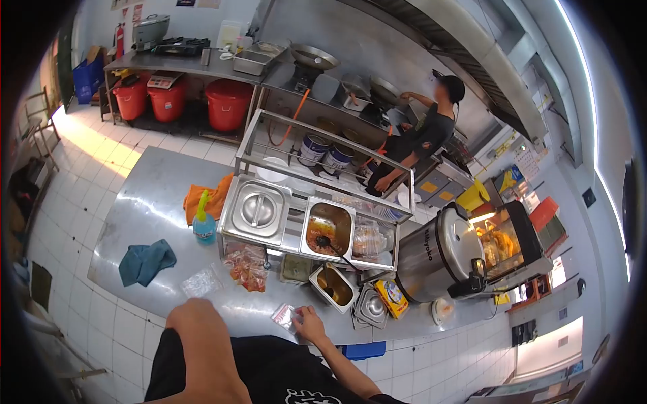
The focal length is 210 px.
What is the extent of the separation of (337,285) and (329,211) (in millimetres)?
302

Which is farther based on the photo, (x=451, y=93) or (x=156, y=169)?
(x=451, y=93)

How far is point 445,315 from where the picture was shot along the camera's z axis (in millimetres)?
888

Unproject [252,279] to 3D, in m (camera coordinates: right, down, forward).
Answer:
(-0.247, 0.254, 0.662)

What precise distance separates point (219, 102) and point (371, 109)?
4.874 ft

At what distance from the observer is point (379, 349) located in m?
1.002

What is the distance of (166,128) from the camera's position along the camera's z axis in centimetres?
166.6

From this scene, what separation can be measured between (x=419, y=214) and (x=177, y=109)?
3503 mm

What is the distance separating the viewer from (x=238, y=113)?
1745mm

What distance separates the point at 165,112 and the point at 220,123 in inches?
26.59

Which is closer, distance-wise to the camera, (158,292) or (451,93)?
(158,292)

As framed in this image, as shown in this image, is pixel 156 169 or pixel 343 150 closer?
pixel 156 169

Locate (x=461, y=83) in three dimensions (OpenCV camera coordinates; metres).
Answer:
(0.900, -0.799, 0.929)

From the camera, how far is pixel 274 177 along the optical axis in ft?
2.622

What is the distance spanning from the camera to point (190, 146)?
67.39 inches

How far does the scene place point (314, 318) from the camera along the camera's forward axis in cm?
60.7

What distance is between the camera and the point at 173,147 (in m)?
1.597

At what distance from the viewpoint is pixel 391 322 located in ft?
2.640

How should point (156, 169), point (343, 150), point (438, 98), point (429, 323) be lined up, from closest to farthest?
point (156, 169), point (429, 323), point (438, 98), point (343, 150)

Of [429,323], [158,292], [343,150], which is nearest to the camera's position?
[158,292]

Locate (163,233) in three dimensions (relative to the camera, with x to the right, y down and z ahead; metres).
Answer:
(-0.596, 0.099, 0.601)

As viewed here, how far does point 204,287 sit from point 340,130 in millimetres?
2222

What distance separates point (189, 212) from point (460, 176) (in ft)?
9.140
